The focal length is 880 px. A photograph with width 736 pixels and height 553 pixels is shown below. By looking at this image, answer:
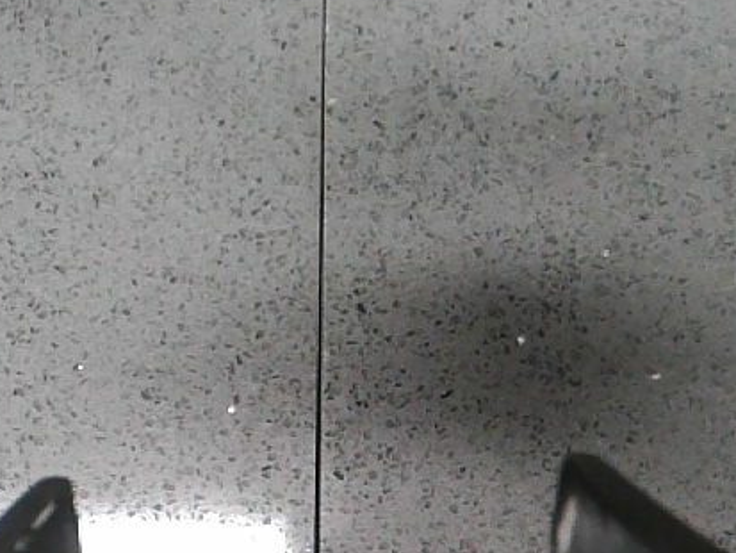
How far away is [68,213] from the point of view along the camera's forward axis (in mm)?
293

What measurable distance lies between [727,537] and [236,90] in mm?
221

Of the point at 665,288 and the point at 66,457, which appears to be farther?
the point at 665,288

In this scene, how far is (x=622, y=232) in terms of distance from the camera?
0.305 meters

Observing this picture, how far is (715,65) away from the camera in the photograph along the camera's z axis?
1.031 feet

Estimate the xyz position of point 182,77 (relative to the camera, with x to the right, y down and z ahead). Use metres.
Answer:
(-0.064, -0.069, 0.302)

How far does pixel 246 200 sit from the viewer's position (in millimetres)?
298

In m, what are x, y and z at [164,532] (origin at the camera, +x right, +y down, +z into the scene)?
(-0.066, 0.084, 0.283)

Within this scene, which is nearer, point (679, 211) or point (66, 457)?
point (66, 457)

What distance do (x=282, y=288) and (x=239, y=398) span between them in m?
0.040

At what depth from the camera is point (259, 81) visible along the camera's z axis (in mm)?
303

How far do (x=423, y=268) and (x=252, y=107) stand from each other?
0.081 meters

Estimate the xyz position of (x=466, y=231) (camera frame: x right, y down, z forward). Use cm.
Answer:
(3.3, -1.5, 30.2)

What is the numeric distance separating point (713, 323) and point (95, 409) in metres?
0.208

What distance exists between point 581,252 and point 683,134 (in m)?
0.054

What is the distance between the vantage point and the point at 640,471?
11.62 inches

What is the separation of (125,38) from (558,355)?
0.183m

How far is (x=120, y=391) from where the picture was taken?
0.287 metres

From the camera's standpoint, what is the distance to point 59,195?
0.294 metres

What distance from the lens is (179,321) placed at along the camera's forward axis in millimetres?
291
